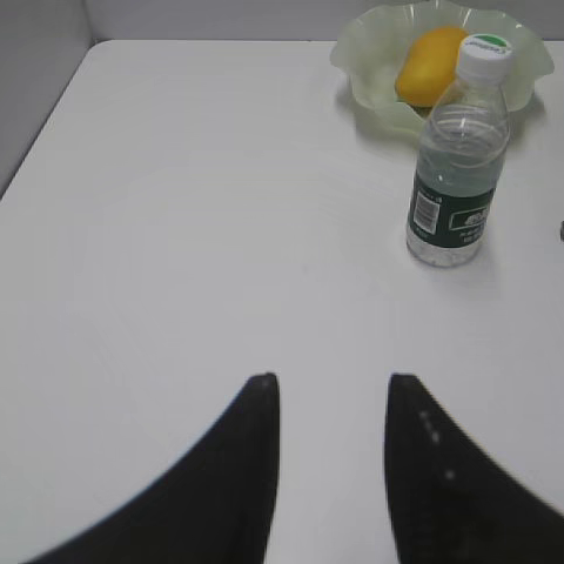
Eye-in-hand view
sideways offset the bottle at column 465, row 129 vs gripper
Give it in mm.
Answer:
right 89 millimetres
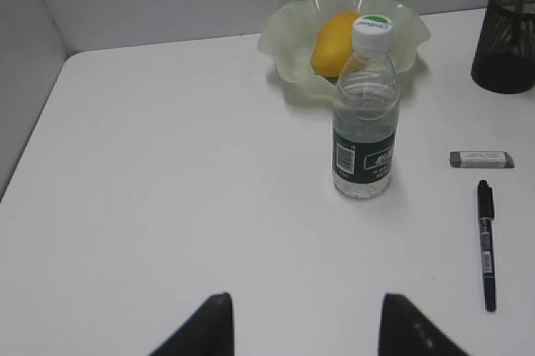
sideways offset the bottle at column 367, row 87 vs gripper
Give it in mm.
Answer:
right 53 millimetres
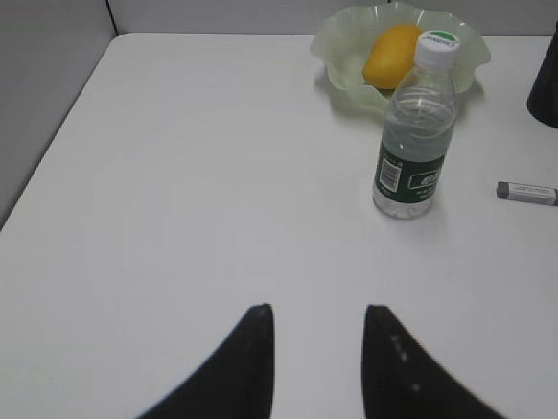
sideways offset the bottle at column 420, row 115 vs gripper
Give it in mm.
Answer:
right 85 millimetres
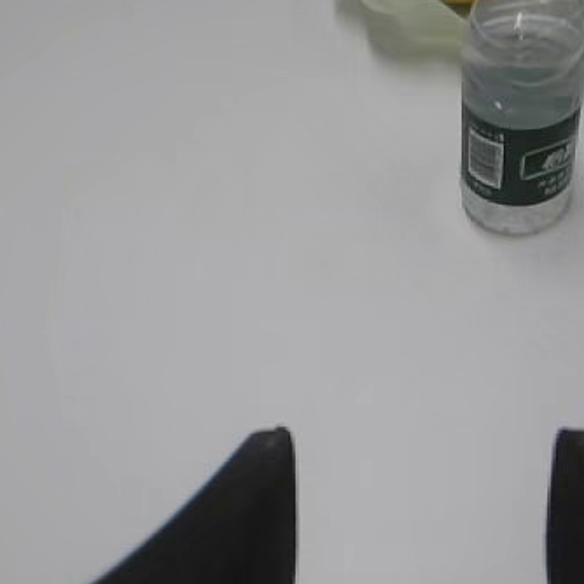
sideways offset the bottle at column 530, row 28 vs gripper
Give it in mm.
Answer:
right 50 millimetres
